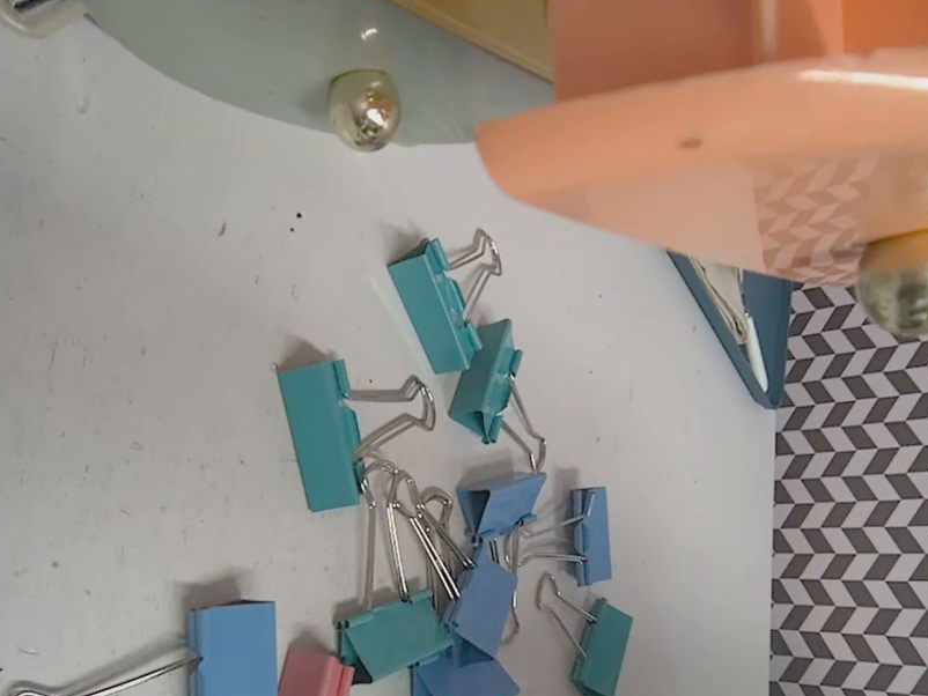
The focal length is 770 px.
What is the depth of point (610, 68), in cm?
10.3
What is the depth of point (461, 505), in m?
0.37
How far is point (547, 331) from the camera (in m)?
0.45
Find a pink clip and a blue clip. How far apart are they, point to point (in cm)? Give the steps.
Pink clip: at (314, 682), depth ≈ 28.0 cm
Blue clip: at (236, 630), depth ≈ 25.3 cm
Offset across the image ≈ 3.1 cm
Depth offset = 28.0 - 25.3 = 2.7 cm
Total distance = sqrt(offset across the image^2 + depth offset^2) = sqrt(3.1^2 + 2.7^2) = 4.1 cm
